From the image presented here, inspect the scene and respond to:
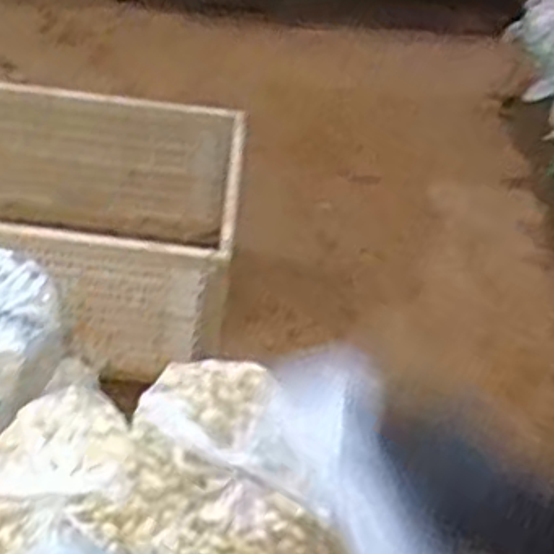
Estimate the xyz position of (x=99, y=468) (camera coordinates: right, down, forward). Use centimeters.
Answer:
(-16.1, 17.3, 84.6)

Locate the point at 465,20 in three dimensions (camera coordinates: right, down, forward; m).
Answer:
(0.557, -0.759, 2.697)

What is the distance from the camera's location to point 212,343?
1.450 m

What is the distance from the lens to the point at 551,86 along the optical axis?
193.0 cm

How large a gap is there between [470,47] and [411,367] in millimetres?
1007

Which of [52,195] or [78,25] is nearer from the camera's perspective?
[52,195]

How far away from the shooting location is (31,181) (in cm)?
169.1

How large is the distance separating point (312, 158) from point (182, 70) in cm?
40.0

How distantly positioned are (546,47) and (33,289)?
1.403 meters

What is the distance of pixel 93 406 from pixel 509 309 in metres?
1.050

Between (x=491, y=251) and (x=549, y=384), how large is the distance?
0.308 metres

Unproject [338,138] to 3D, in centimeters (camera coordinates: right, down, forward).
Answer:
(13.3, -29.9, 197.9)

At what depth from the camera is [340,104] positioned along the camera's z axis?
6.588 ft

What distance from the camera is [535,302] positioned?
5.821 feet

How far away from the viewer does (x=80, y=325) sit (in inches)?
57.56

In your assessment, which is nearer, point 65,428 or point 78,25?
point 65,428

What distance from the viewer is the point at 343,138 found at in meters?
1.987

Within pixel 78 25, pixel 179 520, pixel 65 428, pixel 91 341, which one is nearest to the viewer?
pixel 179 520

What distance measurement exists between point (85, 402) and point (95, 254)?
1.542 feet

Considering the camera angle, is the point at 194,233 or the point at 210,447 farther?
the point at 194,233

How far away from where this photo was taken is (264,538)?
79.3 centimetres

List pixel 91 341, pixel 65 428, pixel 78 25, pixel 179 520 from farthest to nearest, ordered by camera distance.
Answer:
pixel 78 25
pixel 91 341
pixel 65 428
pixel 179 520

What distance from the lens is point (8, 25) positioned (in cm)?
235.3
